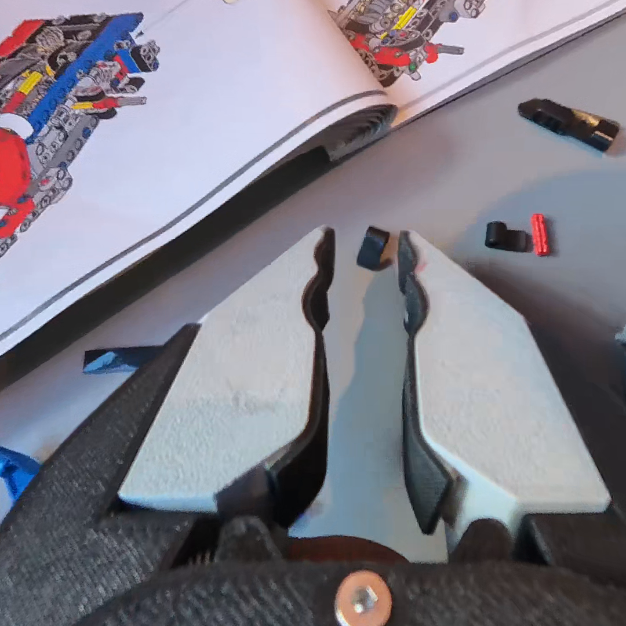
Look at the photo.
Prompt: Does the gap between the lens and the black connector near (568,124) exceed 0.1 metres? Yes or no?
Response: Yes.

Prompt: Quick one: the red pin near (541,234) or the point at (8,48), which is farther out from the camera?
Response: The point at (8,48).

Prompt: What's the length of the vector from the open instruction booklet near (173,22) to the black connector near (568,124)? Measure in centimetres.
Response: 15.6 centimetres.

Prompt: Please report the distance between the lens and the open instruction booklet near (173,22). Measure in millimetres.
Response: 176 millimetres.

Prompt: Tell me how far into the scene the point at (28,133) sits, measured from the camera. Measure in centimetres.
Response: 17.9 centimetres.

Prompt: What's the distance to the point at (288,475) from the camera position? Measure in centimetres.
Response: 7.2 centimetres.

